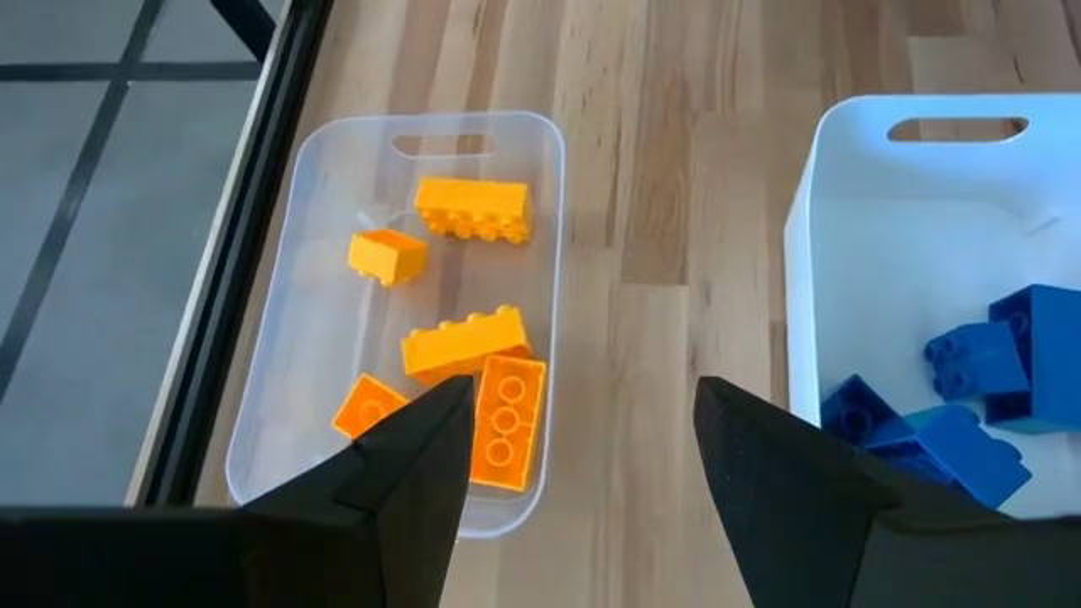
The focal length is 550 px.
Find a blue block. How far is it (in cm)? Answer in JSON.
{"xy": [933, 441], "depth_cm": 21.5}
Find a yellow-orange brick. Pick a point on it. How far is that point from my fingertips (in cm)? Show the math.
Where the fingertips would meet: at (595, 405), depth: about 11.0 cm
Yellow-orange brick: at (445, 352), depth: about 28.6 cm
Ahead = object depth - fingertip depth = 28.6 - 11.0 = 17.6 cm
Right of the fingertips: about -6.2 cm
Down from the fingertips: about 0.3 cm
Straight-line distance = sqrt(ahead^2 + right^2 + down^2) = sqrt(17.6^2 + (-6.2)^2 + 0.3^2) = 18.7 cm
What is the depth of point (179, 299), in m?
1.379
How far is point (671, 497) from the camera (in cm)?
28.0
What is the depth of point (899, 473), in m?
0.070
